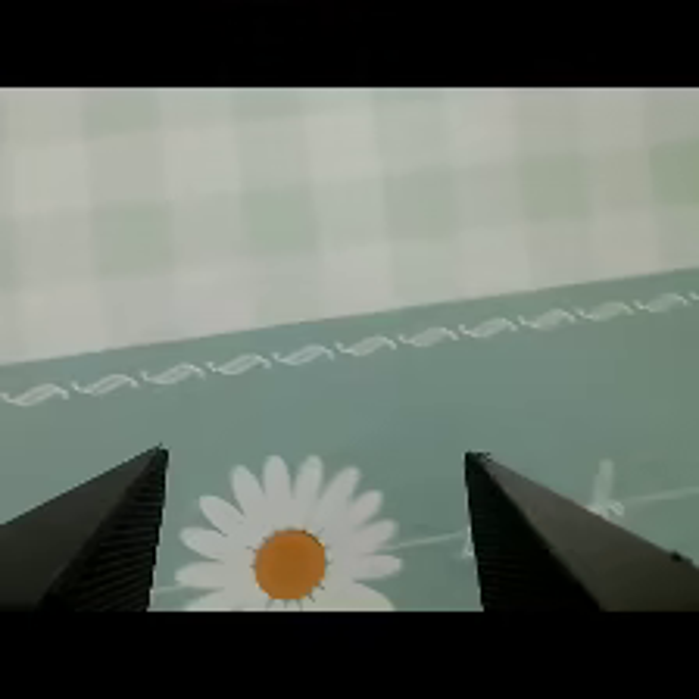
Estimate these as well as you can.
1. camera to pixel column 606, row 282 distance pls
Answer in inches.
Approximately 17.0 in.
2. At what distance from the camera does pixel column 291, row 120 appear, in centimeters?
Approximately 40.9 cm.
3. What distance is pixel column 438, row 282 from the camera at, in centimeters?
Approximately 41.7 cm.
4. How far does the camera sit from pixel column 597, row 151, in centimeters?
Approximately 43.1 cm.
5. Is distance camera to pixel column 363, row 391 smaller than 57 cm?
Yes.
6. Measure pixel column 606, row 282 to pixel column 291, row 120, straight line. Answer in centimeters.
Approximately 20.1 cm.
